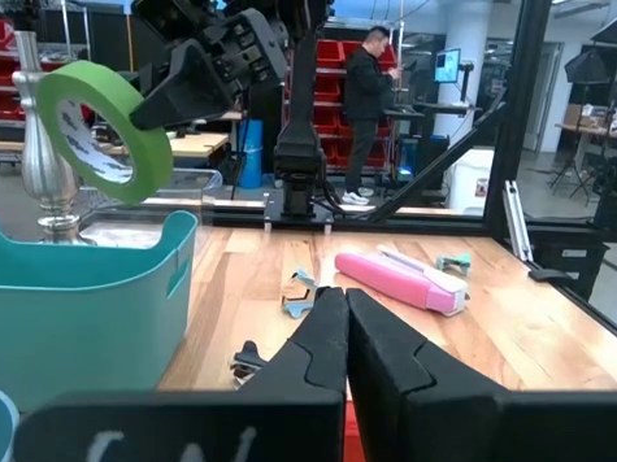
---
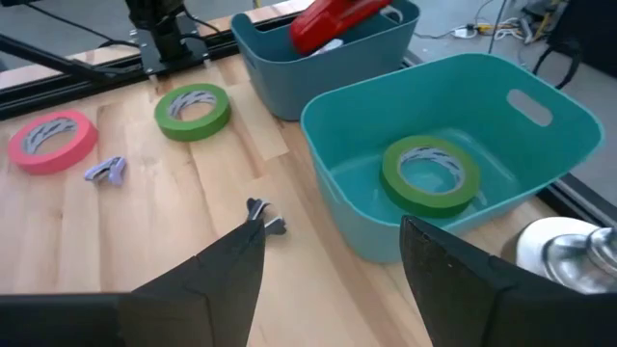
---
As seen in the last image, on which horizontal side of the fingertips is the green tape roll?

Right.

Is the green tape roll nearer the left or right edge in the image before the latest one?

Left.

